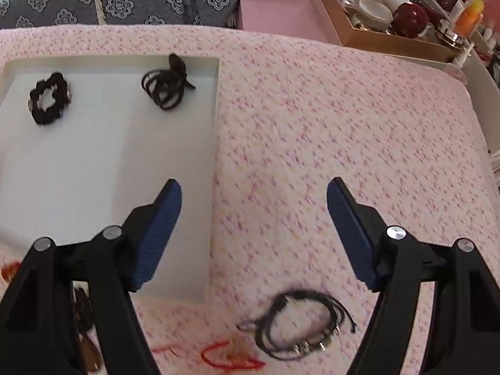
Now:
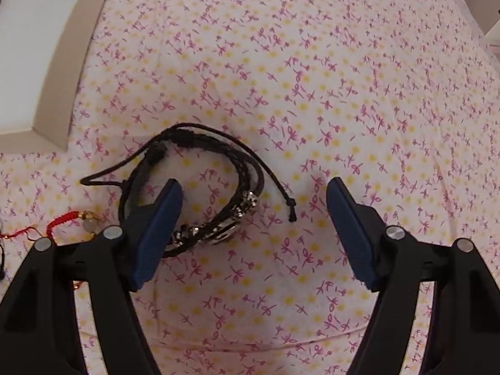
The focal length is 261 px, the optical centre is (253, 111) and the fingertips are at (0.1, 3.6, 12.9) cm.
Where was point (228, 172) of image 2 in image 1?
[322, 311]
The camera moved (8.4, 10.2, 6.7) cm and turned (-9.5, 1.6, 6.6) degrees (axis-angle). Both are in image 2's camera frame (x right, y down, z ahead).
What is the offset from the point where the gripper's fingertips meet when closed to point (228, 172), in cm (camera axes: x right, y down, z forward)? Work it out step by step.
Same point in image 1: (322, 311)
Lens distortion: too large to triangulate
Depth: about 13.0 cm
Right of the camera = (x - centre x) * depth / focal length = (228 - 253) * 13.0 / 261 = -1.2 cm
Down from the camera = (y - centre y) * depth / focal length = (172 - 111) * 13.0 / 261 = 3.0 cm
From the fingertips = (right, down, depth) - fingertips = (-1.2, 3.0, 13.0) - (0.1, 3.6, 12.9) = (-1.3, -0.6, 0.1) cm
Between the fingers? yes
